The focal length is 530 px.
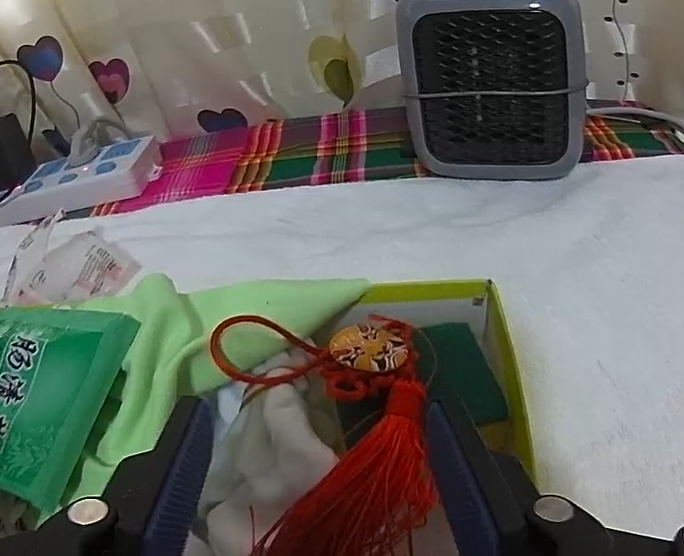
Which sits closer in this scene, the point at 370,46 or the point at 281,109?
the point at 370,46

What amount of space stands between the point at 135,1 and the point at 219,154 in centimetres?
16.0

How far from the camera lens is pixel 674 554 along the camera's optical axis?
0.209 ft

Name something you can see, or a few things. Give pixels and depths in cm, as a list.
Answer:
- grey heater (489,81): 29.3 cm
- red tassel ornament (361,524): 12.3 cm
- light green cloth (183,328): 17.0 cm
- yellow-green box (505,365): 17.2 cm
- green tissue pack (38,387): 15.1 cm

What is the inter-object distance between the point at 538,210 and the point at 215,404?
0.21 m

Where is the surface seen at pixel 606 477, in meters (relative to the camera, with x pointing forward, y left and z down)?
(0.161, -0.095, 0.071)

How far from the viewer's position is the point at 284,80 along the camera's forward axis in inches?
17.69

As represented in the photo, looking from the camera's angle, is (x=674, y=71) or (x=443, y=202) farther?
(x=674, y=71)

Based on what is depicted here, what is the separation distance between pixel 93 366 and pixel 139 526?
0.10 meters

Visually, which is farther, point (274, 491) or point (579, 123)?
point (579, 123)

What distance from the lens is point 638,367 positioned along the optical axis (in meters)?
0.19

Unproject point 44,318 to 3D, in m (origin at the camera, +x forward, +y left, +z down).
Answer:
(0.171, 0.110, 0.015)

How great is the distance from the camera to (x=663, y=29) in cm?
35.6

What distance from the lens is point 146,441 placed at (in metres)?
0.14

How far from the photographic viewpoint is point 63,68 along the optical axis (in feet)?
1.36

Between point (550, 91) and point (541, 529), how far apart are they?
0.27 metres

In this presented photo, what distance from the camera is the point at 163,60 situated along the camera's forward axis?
42.7 cm

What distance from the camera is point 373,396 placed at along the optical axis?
0.517 ft
